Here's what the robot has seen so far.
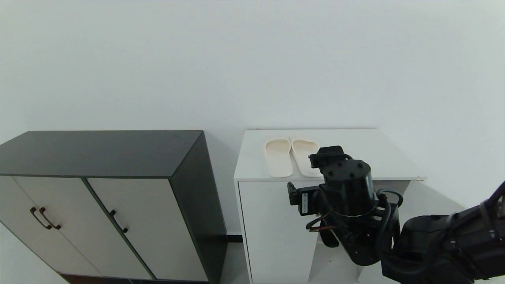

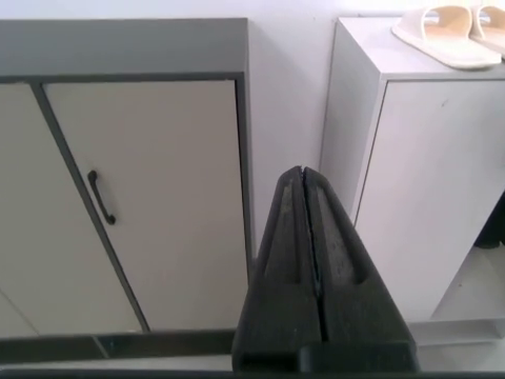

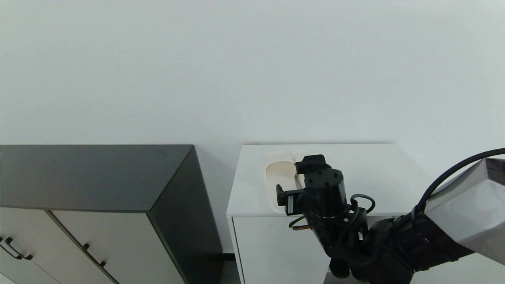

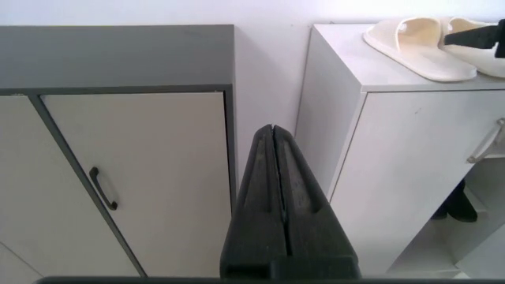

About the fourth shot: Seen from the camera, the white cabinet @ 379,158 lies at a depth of 0.40 m.
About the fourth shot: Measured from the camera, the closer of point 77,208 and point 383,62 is point 383,62.
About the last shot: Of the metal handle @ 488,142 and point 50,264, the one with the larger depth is point 50,264.
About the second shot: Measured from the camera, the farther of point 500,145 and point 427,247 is point 427,247.
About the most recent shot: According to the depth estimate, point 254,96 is 0.60 m from the camera.
